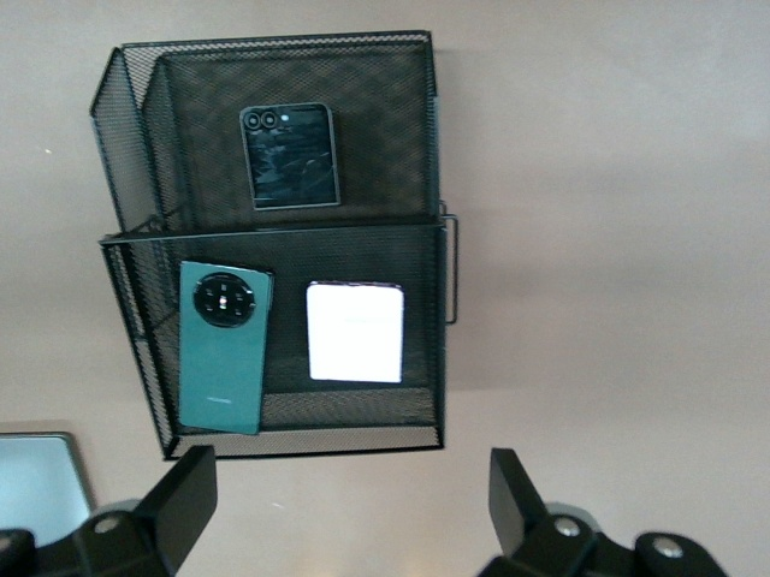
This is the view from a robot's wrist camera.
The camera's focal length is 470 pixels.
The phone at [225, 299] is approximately 6.7 cm in width.
